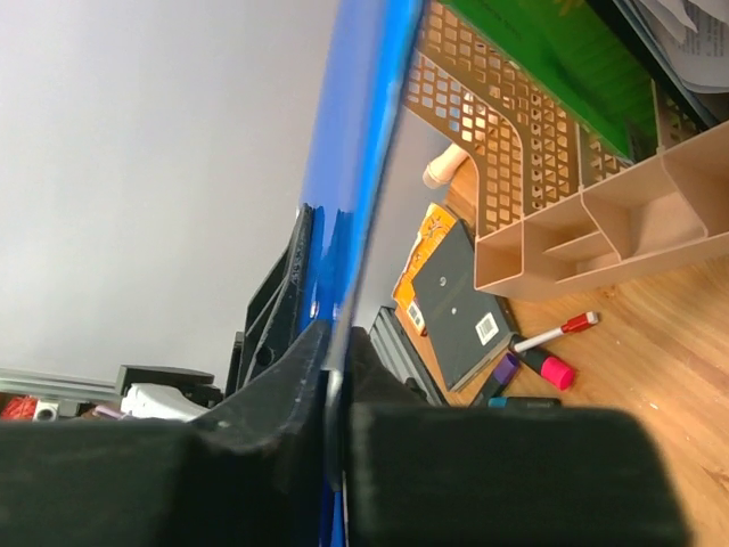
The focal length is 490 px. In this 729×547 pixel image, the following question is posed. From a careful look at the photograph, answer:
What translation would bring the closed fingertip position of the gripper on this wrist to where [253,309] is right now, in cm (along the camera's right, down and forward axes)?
(-5.8, 0.4, 13.8)

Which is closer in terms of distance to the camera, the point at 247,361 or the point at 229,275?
the point at 247,361

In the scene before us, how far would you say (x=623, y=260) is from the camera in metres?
0.458

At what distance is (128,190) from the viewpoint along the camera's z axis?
0.785m

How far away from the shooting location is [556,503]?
31 mm

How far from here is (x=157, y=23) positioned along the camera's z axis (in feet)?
2.264

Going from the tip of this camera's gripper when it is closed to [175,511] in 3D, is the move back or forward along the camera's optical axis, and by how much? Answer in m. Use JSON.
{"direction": "back", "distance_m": 0.115}

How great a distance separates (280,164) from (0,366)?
0.628m

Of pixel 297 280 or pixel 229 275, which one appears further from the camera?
pixel 229 275

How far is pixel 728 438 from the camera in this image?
385 mm

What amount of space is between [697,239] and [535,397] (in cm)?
25.1

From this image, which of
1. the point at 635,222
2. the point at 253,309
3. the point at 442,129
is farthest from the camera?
the point at 442,129

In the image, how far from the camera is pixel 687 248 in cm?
40.9

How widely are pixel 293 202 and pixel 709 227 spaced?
0.629 m

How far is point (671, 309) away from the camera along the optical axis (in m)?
0.449

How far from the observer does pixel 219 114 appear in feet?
2.518

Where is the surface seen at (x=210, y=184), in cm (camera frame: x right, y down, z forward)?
(-25.9, -15.0, 81.4)

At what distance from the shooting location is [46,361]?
889 millimetres

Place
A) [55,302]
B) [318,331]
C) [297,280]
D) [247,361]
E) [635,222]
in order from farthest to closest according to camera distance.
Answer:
[55,302] → [635,222] → [247,361] → [297,280] → [318,331]

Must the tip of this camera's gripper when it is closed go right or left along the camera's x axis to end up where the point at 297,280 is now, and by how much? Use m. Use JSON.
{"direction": "left", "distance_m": 0.026}

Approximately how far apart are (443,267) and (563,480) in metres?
0.756

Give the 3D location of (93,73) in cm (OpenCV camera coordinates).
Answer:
(-39.3, -29.0, 69.7)

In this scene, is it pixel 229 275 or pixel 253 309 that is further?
pixel 229 275

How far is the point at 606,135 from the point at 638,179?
0.216 feet

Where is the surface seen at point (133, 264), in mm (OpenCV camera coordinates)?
(-402, -15, 844)

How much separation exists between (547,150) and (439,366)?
0.368m

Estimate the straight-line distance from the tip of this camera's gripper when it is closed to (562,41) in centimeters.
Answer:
29.8
